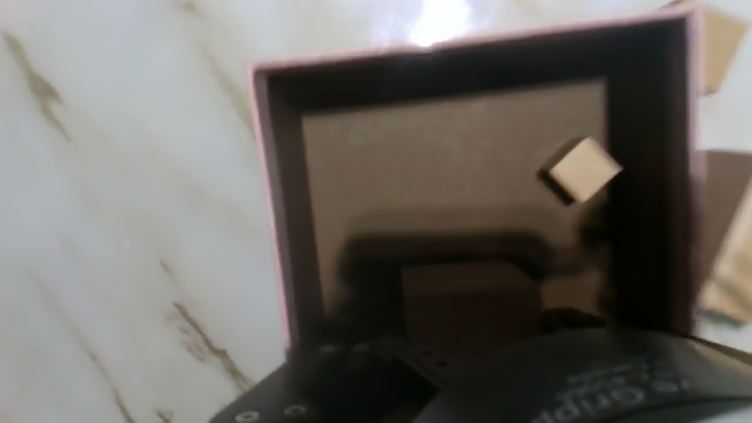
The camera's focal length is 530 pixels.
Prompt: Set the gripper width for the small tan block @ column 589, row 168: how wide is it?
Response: Maybe 0.023 m.

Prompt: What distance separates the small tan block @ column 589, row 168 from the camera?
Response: Depth: 0.223 m.

